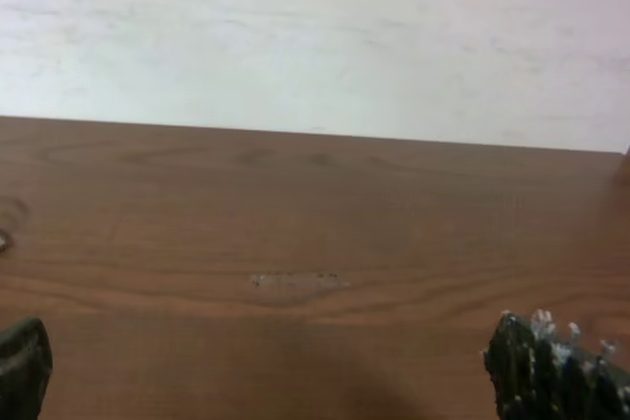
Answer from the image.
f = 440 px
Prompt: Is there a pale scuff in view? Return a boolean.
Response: True

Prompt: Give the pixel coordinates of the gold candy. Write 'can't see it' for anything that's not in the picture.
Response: can't see it

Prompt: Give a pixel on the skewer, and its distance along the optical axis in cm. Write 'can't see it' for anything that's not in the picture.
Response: can't see it

